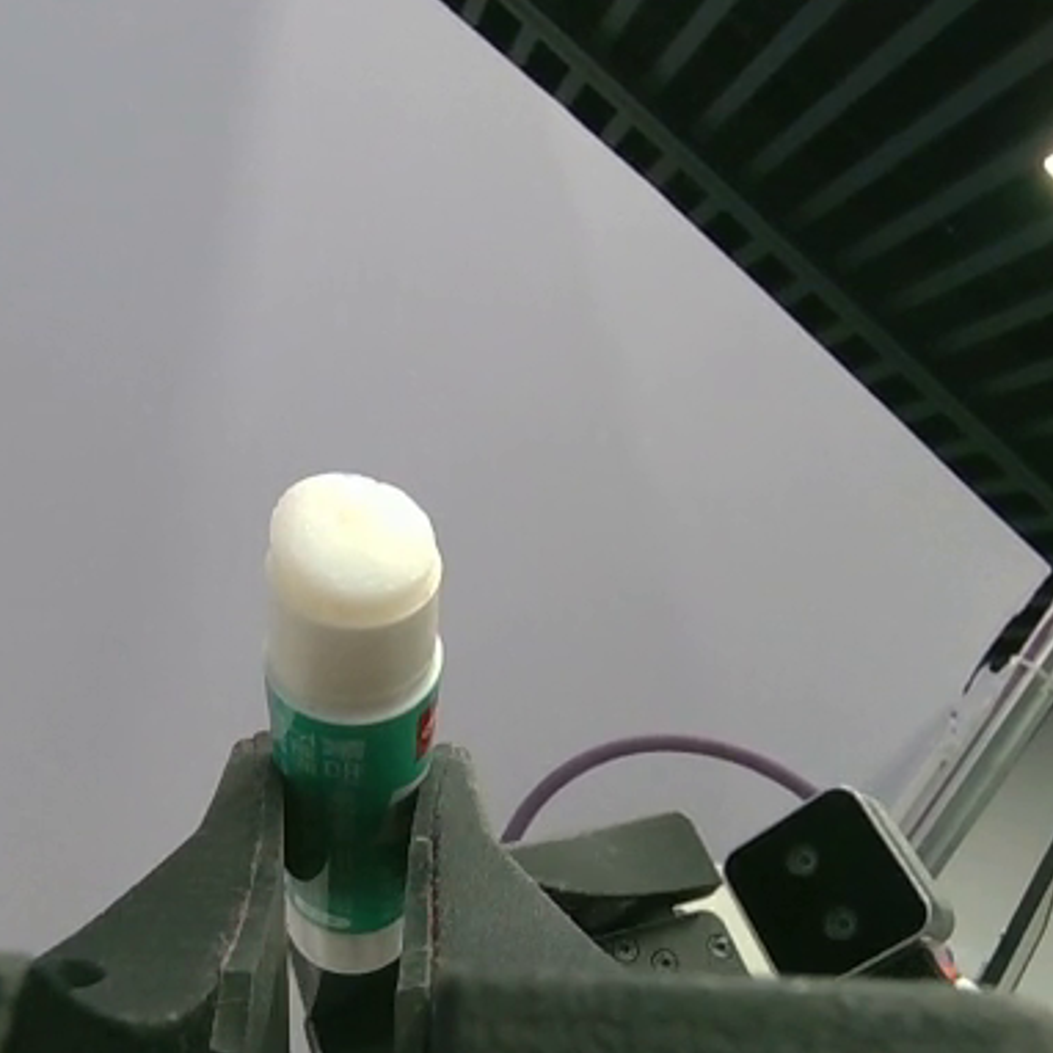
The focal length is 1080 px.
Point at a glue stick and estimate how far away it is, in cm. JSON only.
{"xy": [354, 566], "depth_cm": 10.7}
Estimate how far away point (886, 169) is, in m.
2.261
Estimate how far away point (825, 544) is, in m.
0.853
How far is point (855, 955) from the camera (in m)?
0.264
